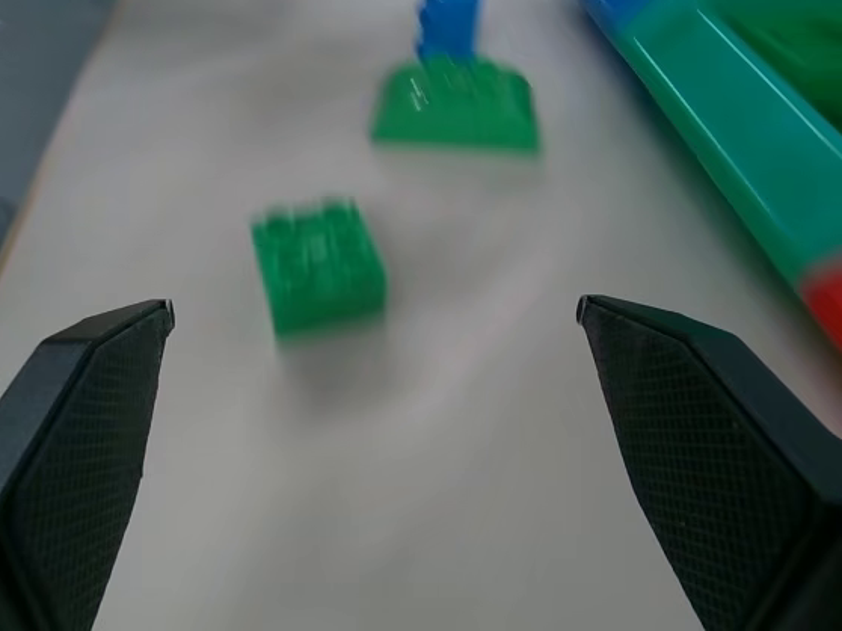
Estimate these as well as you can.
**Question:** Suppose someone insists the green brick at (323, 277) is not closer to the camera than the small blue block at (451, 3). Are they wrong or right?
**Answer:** wrong

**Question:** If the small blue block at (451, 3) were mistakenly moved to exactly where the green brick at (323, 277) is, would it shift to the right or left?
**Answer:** left

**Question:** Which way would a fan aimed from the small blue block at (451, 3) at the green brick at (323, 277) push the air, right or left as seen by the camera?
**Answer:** left

